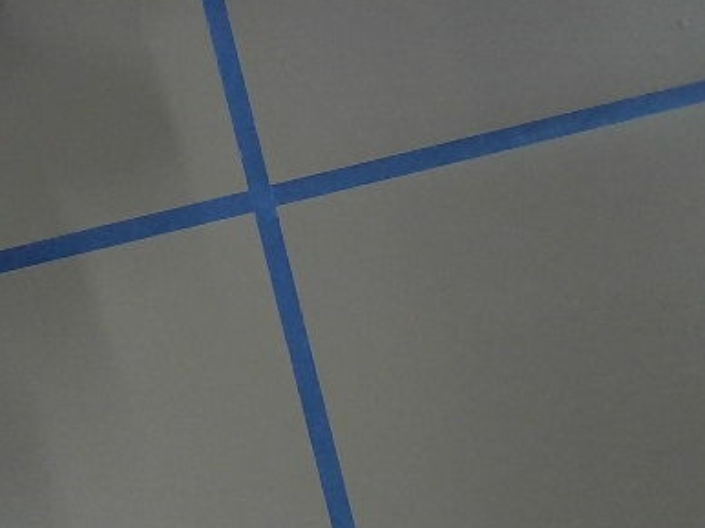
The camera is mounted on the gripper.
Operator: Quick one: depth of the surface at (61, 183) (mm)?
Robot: 379
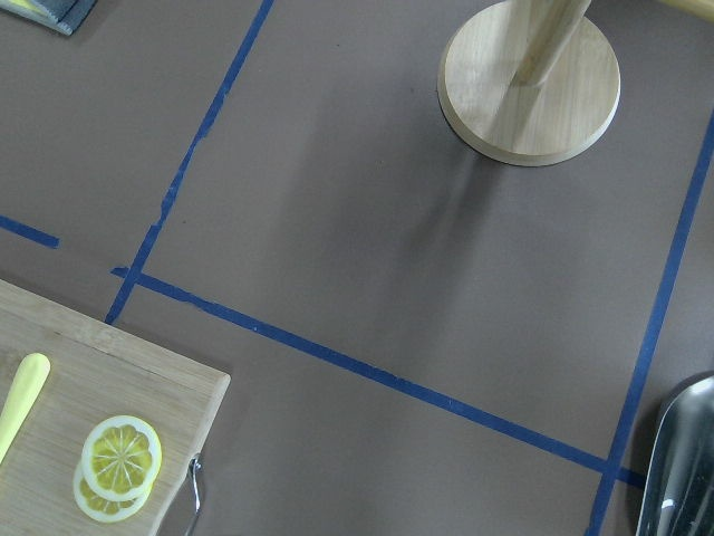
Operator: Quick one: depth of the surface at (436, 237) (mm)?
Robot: 417
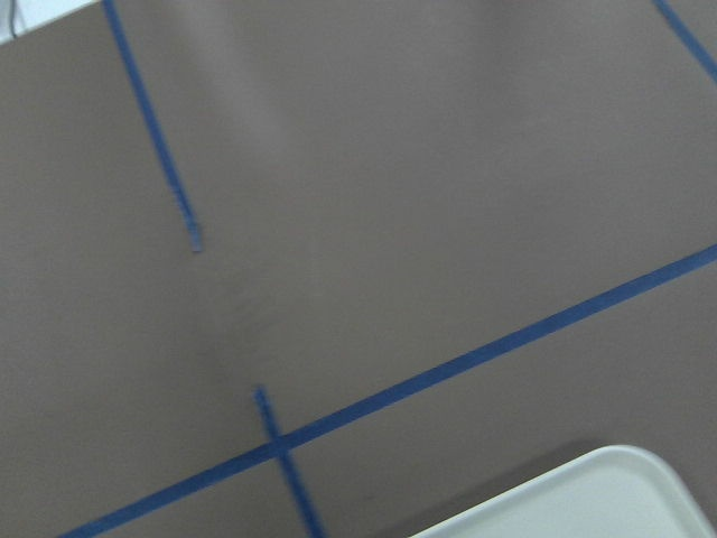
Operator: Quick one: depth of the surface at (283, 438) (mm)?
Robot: 350
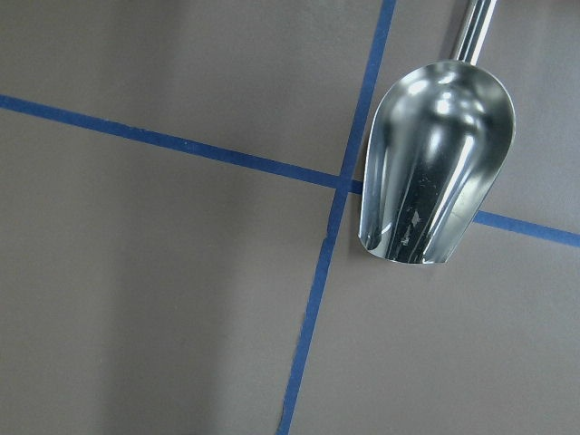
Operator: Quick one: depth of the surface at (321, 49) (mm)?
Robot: 320
